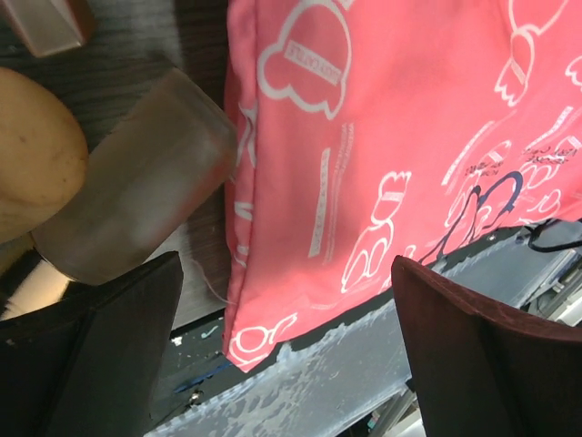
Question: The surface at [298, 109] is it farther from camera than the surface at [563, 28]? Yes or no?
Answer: No.

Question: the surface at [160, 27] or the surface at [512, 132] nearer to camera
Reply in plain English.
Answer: Should be the surface at [160, 27].

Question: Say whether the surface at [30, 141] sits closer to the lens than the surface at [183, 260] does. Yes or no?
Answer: Yes.

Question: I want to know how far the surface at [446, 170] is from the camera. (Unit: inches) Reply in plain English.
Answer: About 7.2 inches.

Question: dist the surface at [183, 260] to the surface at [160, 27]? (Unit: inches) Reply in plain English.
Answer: ~4.2 inches

